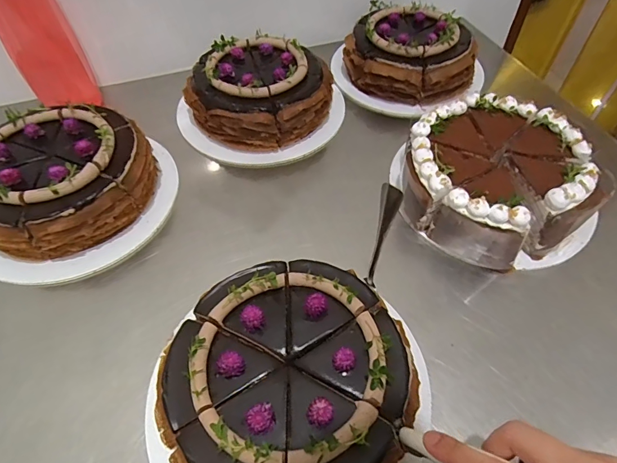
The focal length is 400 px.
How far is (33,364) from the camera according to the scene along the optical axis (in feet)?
1.088

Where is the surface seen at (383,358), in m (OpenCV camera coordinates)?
(0.050, 0.084, 0.266)

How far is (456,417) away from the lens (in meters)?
0.303

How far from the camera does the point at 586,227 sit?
39.8cm

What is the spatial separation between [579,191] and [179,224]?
1.238ft

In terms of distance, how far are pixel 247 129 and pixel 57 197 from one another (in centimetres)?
19.9

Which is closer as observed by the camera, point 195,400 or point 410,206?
point 195,400

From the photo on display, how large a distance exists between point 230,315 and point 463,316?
20.1 centimetres

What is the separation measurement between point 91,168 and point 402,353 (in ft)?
1.031

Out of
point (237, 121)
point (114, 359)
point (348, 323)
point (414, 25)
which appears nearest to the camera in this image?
point (348, 323)

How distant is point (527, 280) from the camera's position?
37.1 centimetres

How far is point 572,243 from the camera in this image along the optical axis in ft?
1.280

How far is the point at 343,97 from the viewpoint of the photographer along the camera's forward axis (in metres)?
0.545

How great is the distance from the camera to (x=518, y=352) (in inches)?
13.02

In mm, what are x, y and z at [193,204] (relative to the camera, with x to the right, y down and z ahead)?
(-122, -28, 433)

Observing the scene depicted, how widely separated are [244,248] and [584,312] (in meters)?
0.315

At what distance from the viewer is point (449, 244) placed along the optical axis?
383mm

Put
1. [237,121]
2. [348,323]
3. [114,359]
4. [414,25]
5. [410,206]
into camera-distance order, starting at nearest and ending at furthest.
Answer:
1. [348,323]
2. [114,359]
3. [410,206]
4. [237,121]
5. [414,25]

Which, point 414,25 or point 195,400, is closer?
point 195,400

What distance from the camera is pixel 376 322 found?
0.287 meters

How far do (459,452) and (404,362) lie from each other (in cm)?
6.4

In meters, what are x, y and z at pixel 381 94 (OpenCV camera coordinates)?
(0.096, -0.180, 0.527)

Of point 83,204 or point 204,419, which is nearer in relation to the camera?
point 204,419
